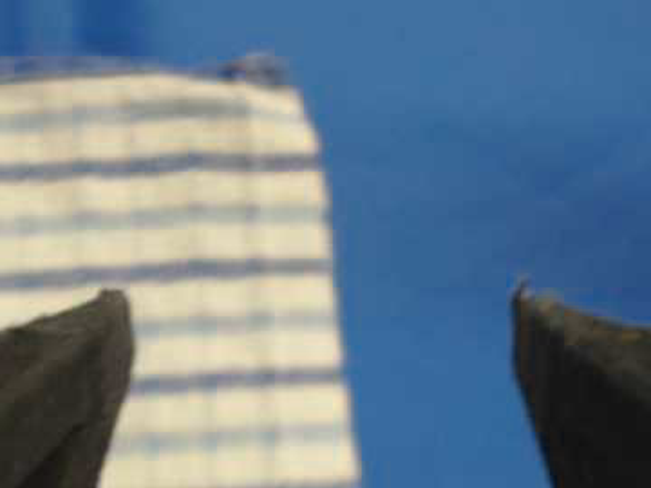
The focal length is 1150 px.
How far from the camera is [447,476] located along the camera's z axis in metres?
0.271

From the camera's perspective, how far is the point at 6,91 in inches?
11.35

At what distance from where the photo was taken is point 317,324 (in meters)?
0.280

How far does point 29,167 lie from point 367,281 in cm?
8.8

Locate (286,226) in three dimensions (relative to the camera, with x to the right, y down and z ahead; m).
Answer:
(-0.010, -0.004, 0.287)

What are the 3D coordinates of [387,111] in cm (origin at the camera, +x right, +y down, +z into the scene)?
(1.7, -3.5, 30.8)

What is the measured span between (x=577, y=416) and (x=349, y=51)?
0.648ft

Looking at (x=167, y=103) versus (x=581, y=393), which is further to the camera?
(x=167, y=103)

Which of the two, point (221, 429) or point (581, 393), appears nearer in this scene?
point (581, 393)

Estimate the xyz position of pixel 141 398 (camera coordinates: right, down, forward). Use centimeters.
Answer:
(-4.3, 3.6, 26.5)

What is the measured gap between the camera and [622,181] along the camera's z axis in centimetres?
31.3

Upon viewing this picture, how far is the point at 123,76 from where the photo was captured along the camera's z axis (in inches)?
11.57

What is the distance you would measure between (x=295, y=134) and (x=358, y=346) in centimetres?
5.7

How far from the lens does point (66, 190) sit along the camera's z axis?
0.925 ft

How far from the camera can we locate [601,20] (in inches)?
13.10

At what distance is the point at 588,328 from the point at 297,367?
0.146 m

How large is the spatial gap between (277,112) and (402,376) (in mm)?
75

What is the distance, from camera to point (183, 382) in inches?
10.55

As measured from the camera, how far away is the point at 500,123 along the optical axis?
0.313 metres

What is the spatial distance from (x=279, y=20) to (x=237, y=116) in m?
0.034
